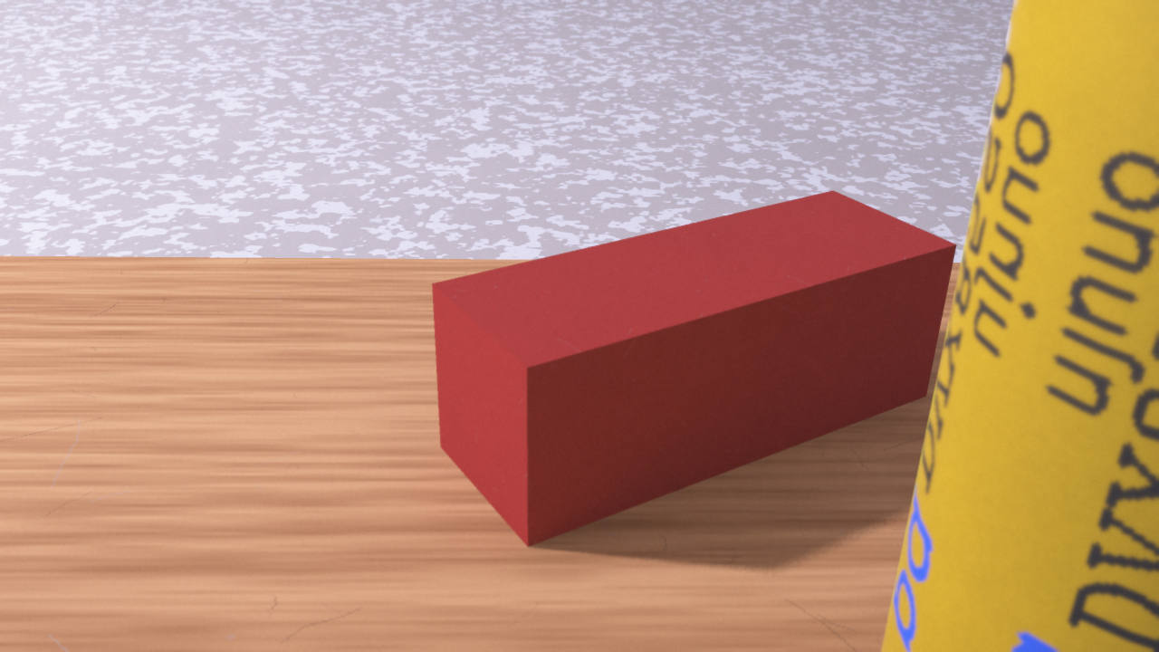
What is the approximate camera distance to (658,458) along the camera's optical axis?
0.645 feet

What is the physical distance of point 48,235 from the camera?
306mm

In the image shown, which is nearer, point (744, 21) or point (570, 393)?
point (570, 393)

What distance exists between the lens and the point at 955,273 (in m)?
0.294

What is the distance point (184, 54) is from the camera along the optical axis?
19.60 inches

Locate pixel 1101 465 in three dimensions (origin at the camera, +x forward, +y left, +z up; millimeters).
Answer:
(94, -46, -12)

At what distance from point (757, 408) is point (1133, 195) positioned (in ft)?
0.408

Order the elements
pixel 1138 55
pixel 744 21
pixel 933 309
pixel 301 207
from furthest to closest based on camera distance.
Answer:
1. pixel 744 21
2. pixel 301 207
3. pixel 933 309
4. pixel 1138 55

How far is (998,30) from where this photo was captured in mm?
579

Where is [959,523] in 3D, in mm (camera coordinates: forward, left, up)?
(111, -40, -21)

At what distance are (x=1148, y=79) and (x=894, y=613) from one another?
0.244ft

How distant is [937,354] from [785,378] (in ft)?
0.213

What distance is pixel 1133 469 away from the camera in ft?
0.301

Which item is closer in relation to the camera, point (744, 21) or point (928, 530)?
point (928, 530)

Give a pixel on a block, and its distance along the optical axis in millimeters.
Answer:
(680,354), 188 millimeters

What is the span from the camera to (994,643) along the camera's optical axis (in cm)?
10.9

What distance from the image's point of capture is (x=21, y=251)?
0.973 ft

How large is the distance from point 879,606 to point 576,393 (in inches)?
2.43
